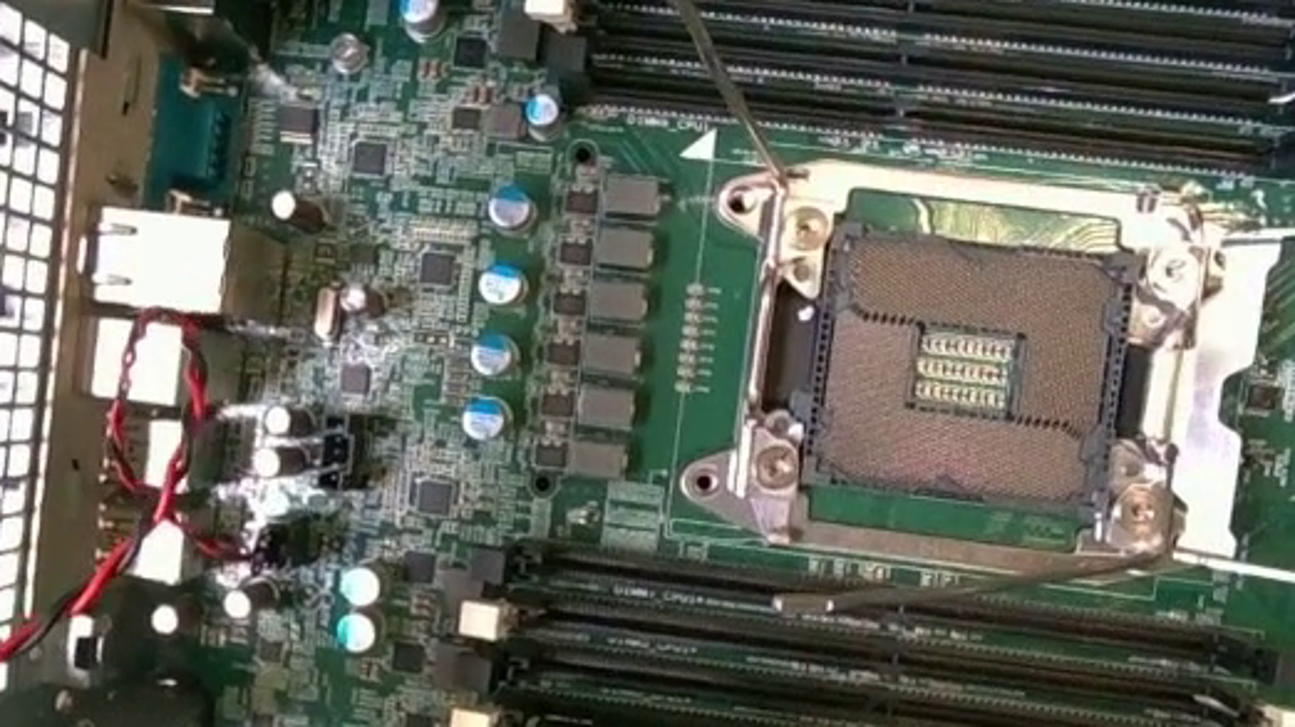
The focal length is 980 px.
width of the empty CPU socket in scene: 5.8 centimetres
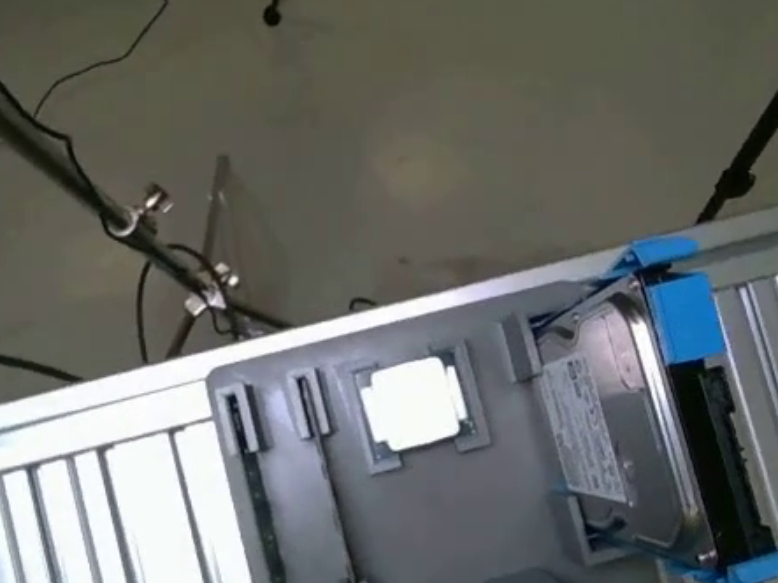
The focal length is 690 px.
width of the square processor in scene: 5.0 centimetres
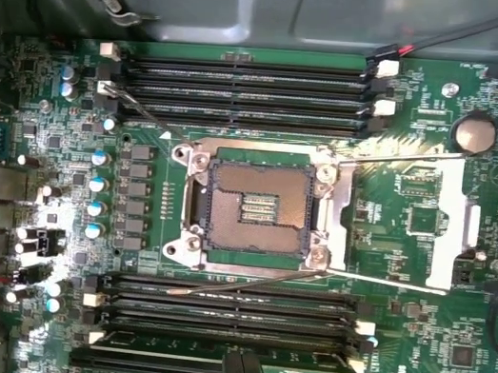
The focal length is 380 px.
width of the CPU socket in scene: 5.8 centimetres
